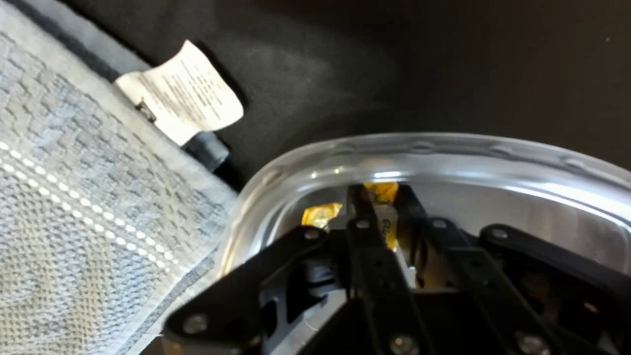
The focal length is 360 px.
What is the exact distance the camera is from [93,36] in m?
0.143

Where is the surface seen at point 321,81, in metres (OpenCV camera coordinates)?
(0.002, -0.042, 0.155)

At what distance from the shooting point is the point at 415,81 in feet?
0.504

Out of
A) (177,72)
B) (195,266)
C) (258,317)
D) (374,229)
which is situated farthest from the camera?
(195,266)

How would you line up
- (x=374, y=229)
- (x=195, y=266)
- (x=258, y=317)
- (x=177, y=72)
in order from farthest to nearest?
(x=195, y=266) > (x=177, y=72) > (x=374, y=229) > (x=258, y=317)

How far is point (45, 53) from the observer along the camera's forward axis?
13.4 cm

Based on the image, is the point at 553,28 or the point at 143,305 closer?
the point at 553,28

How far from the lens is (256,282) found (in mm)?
97

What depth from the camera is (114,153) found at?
154mm

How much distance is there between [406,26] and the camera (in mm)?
145

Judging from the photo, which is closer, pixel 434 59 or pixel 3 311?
pixel 434 59

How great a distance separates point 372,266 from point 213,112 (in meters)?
0.092

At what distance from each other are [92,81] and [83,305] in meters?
0.124

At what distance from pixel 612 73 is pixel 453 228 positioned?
0.099 m

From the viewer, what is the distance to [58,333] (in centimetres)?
19.8

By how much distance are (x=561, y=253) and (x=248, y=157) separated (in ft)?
0.414

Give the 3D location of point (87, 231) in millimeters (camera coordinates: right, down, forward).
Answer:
(-108, 25, 170)

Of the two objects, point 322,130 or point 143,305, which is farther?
point 143,305

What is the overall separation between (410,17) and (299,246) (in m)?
0.100

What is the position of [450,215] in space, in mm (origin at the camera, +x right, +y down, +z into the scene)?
(65, 18, 177)

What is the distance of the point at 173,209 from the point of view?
0.163 m

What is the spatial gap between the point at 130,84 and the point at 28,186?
2.85 inches

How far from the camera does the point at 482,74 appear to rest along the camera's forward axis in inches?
5.98
